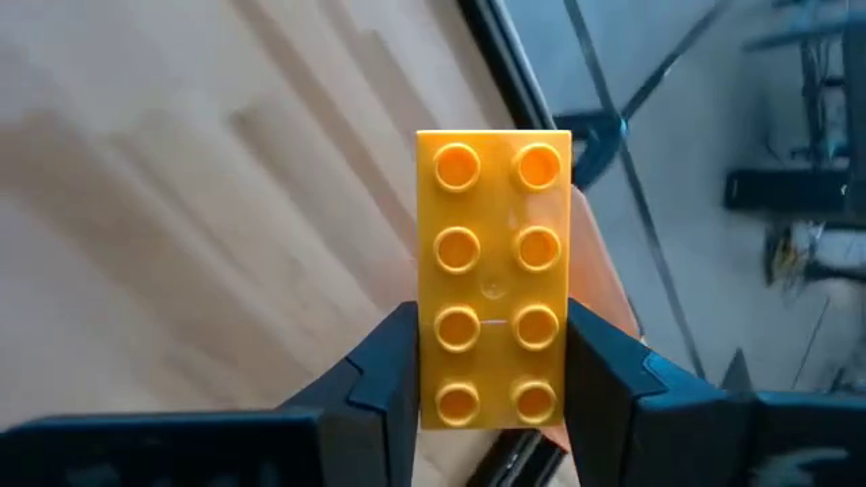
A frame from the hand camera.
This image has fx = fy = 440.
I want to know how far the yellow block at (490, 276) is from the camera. 8.9 centimetres
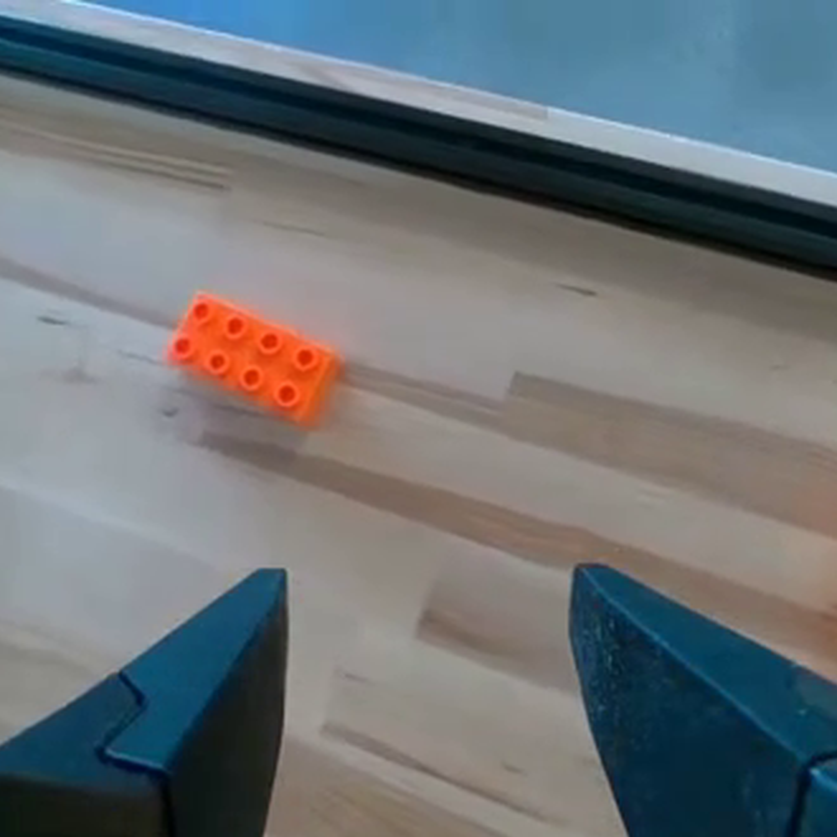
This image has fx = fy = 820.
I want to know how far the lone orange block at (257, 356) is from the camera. 33.1 centimetres
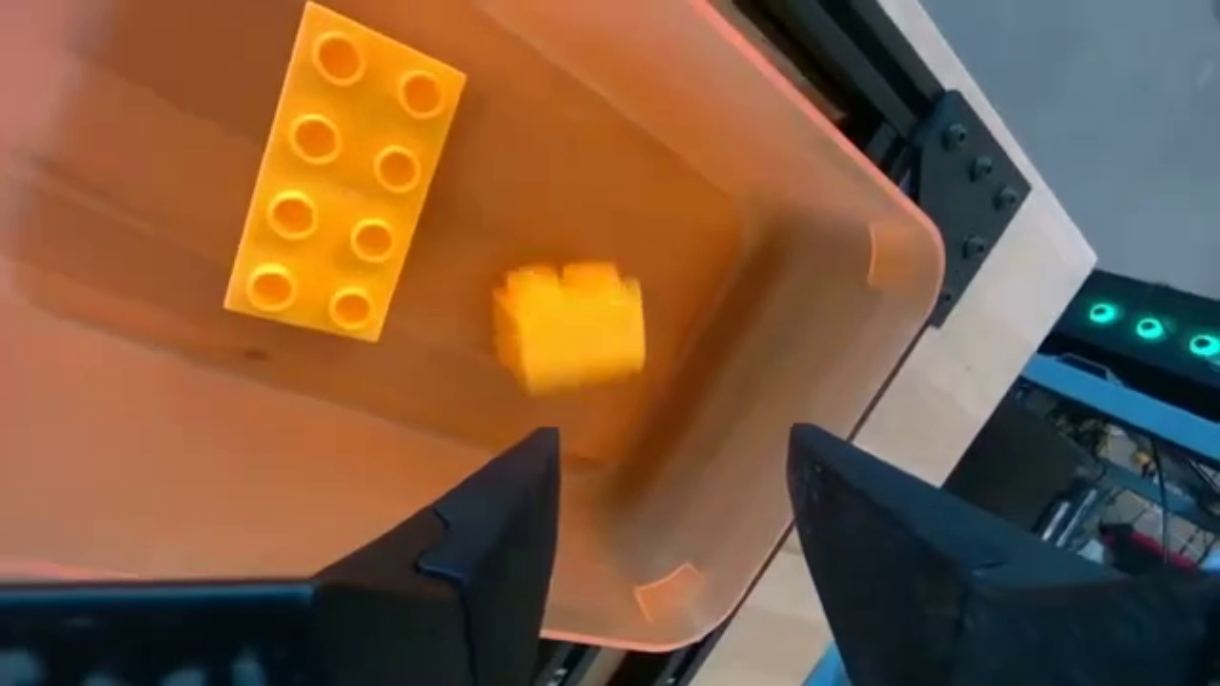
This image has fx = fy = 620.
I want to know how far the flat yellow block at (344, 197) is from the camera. 12.8 centimetres
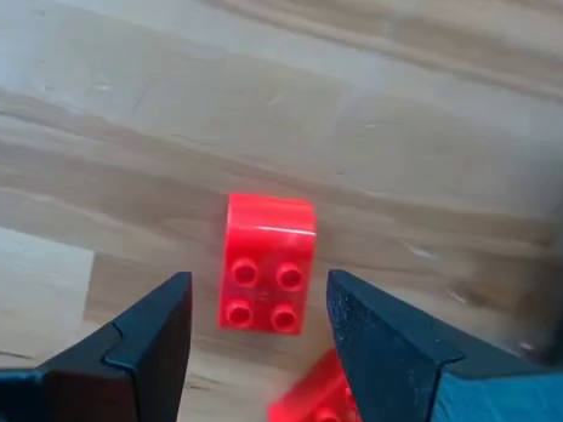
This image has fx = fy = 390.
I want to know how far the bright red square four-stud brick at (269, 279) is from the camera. 14.3 centimetres
